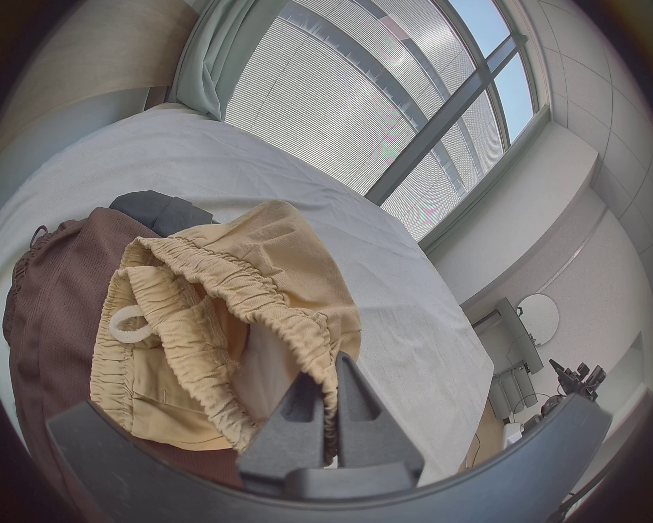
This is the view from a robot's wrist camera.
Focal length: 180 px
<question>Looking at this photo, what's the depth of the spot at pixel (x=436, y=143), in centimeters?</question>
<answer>108.3 centimeters.</answer>
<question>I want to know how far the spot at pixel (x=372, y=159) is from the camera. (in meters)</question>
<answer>Around 1.227 meters.</answer>
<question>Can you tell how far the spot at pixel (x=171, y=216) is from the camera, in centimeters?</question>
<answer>17.5 centimeters from the camera.</answer>
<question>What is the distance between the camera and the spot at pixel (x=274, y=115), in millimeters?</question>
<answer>The spot at pixel (x=274, y=115) sits about 797 millimeters away.</answer>
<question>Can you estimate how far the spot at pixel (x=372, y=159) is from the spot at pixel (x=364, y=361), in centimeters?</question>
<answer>It's about 137.9 centimeters.</answer>
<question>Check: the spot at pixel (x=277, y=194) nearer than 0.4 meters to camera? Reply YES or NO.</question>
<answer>NO</answer>
